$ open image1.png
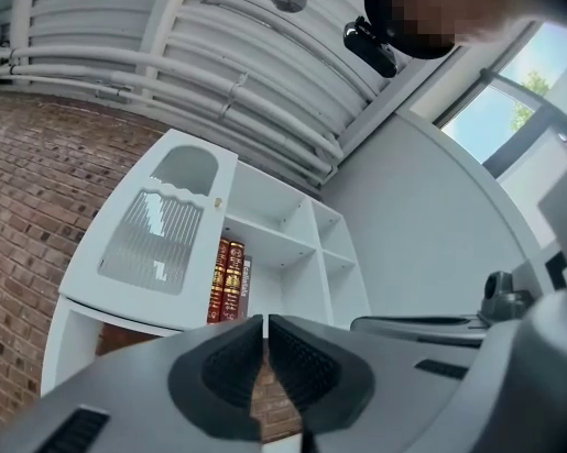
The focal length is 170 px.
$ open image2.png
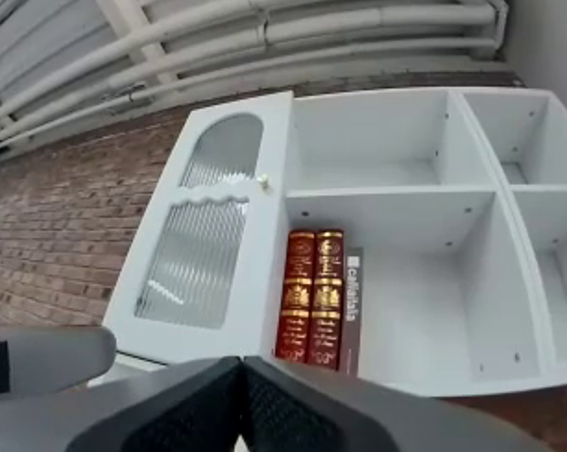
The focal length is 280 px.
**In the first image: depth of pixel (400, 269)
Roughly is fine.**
0.86 m

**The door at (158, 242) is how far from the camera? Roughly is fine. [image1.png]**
0.31 m

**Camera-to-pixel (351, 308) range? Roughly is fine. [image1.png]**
0.72 m

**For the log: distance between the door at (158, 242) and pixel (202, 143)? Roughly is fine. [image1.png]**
0.44 m

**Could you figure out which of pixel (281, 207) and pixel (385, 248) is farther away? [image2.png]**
pixel (385, 248)

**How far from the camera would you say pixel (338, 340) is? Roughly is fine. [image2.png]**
0.43 m

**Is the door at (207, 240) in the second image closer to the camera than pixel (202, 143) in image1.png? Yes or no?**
yes

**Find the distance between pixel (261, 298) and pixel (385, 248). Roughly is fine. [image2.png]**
0.35 m

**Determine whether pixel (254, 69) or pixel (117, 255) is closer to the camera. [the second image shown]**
pixel (117, 255)

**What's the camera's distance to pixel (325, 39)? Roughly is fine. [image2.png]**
1.13 m

